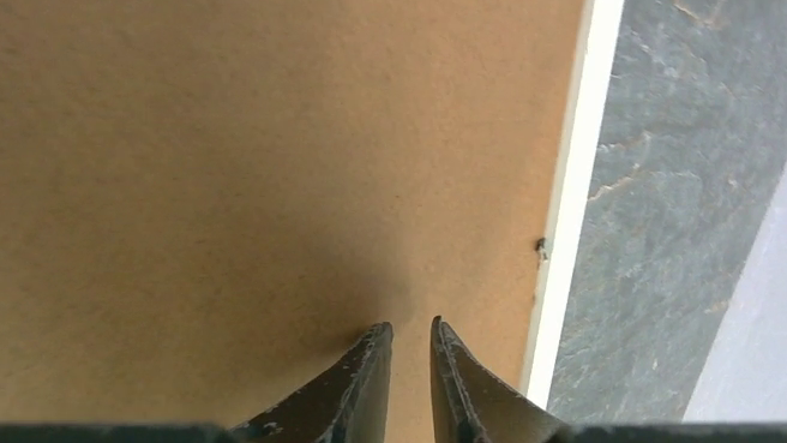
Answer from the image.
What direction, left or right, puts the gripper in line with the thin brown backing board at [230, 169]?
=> left
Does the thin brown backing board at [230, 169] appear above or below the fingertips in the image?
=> above
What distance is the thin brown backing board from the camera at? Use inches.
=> 4.2
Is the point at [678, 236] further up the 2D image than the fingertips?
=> yes
